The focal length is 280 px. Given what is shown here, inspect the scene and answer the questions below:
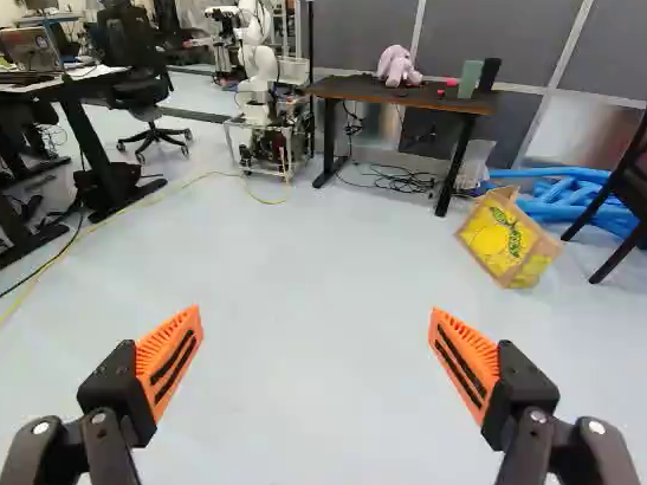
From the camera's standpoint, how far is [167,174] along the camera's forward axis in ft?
7.251

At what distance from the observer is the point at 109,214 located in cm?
173.0

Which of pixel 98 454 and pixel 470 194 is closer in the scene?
pixel 98 454

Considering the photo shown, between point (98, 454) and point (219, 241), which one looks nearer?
point (98, 454)

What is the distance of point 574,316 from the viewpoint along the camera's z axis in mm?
1219

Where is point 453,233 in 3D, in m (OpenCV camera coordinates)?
(0.757, -0.050, 1.676)

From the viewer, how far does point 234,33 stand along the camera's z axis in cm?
151.9

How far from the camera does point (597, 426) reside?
0.098 m

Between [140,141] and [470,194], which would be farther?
[140,141]

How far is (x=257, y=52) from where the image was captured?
167.3cm

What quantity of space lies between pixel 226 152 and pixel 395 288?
79.98 inches

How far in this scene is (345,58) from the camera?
2.032m

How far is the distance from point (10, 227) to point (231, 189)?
1.178 metres

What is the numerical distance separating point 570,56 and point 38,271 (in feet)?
10.063

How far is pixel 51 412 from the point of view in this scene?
0.854 meters

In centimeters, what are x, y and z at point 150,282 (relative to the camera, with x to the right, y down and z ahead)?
(-82.7, 19.0, 131.7)

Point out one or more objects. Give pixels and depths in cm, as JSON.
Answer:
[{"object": "bag", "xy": [509, 240], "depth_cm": 134.3}, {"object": "dark wooden table", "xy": [383, 90], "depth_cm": 166.1}]

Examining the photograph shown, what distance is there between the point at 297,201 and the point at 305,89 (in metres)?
0.664
